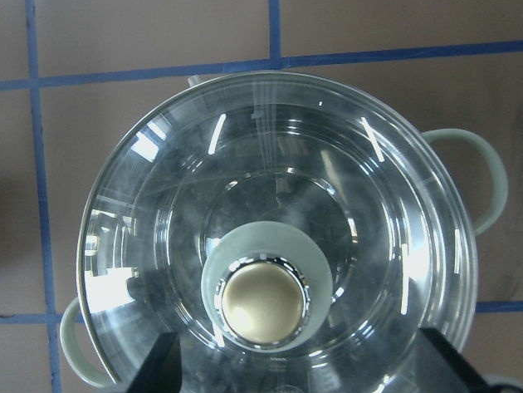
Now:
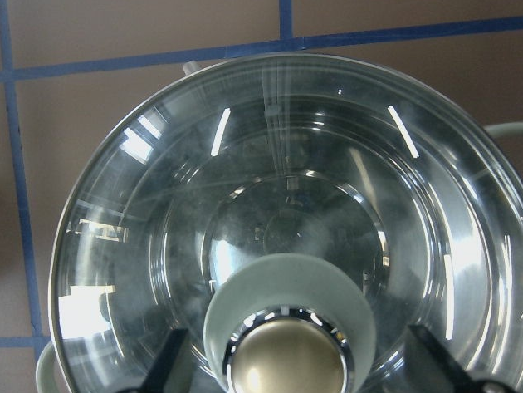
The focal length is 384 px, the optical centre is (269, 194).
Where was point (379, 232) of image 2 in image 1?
[349, 219]
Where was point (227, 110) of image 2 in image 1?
[223, 115]
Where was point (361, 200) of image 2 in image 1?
[334, 193]
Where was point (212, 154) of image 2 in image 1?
[210, 152]
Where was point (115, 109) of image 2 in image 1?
[127, 114]
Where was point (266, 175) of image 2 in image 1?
[255, 171]
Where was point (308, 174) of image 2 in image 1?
[290, 170]
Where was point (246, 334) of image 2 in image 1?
[232, 274]
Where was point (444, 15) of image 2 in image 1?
[407, 41]
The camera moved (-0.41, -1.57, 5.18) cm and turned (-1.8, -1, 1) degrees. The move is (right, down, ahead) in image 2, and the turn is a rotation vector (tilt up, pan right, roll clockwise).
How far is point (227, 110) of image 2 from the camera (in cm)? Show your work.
Same point in image 1: (223, 115)
Lens distortion: small
Corrected for the turn = (223, 115) rotated by (1.8, 1, -1) degrees = (228, 103)
Disparity in y = 103 - 110 = -7 px, too small to triangulate
Depth by eye ≈ 21.1 cm
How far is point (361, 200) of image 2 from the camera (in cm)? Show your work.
Same point in image 1: (334, 193)
Lens distortion: small
Corrected for the turn = (334, 193) rotated by (1.8, 1, -1) degrees = (341, 180)
Disparity in x = 341 - 361 = -20 px
Pixels from centre = 341 - 269 = 72 px
Depth = (focal length · move right - pixels from centre · move ahead) / disparity = (384 · (-0.41) - 72 · 5.18) / (-20) = (-157.44 - 372.96) / (-20) = -530.4 / (-20) = 26.5 cm
